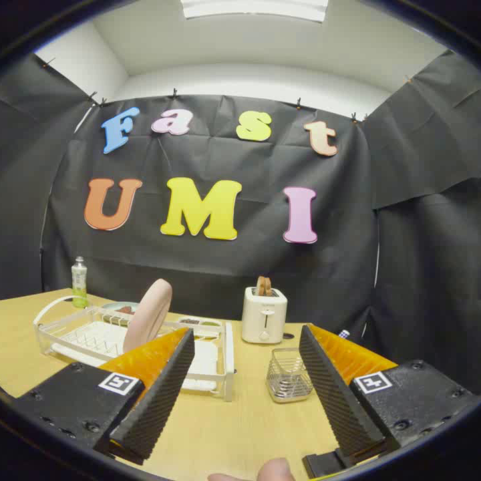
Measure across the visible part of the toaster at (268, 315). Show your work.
Real size ≈ 12.1 cm
Opposite edges: (243, 313), (285, 317)
Apparent size = √((285 − 243)² + (317 − 313)²) = 42 px
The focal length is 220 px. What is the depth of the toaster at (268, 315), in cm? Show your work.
Distance from the camera = focal length × real size / apparent size = 220 × 12.1 / 42 = 63.4 cm
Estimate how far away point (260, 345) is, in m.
0.57
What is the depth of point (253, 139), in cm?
101.1
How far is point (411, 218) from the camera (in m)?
0.72
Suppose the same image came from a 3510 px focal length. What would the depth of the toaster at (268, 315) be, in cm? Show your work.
Distance from the camera = focal length × real size / apparent size = 3510 × 12.1 / 42 = 1011.2 cm
